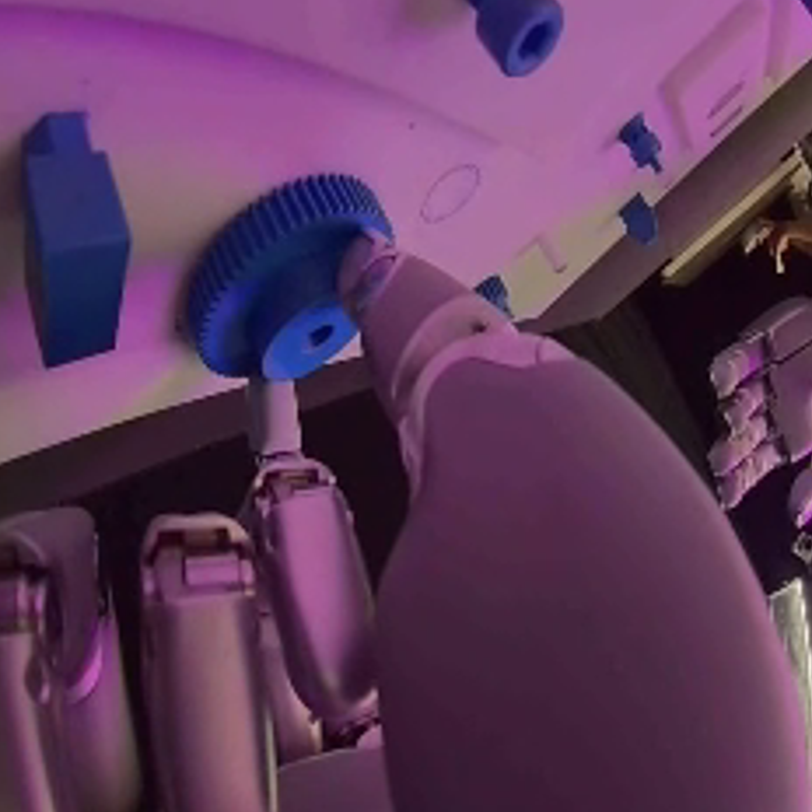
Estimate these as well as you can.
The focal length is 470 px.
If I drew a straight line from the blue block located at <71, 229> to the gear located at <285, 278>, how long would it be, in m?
Approx. 0.065 m.
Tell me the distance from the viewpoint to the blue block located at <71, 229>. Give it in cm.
Approx. 4.9 cm.
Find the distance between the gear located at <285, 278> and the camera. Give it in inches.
Approx. 4.4 in.
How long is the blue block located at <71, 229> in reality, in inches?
Approx. 1.2 in.
